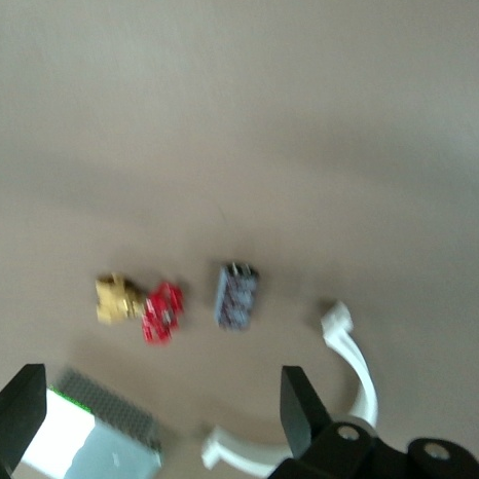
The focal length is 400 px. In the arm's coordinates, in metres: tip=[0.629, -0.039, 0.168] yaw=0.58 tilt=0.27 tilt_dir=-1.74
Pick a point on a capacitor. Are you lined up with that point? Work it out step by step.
Capacitor: at (238, 278)
Where the gripper would land: (214, 253)
Offset right in the image ≈ 0.021 m
Offset up in the image ≈ -0.011 m
Image right, in the arm's axes = (cos(yaw), sin(yaw)) = (cos(0.58), sin(0.58)) = (0.836, 0.548)
Image up, in the arm's axes = (-sin(yaw), cos(yaw)) = (-0.548, 0.836)
Move = offset right × image right + offset up × image up = 0.021 × (0.836, 0.548) + (-0.011) × (-0.548, 0.836) = (0.024, 0.002) m
Goal = tip + move = (0.629, -0.039) + (0.024, 0.002) = (0.653, -0.037) m
Distance to move = √(0.024² + 0.002²) = 0.024 m
Lined up (within 0.02 m)? 0.024 ≥ 0.02, so no
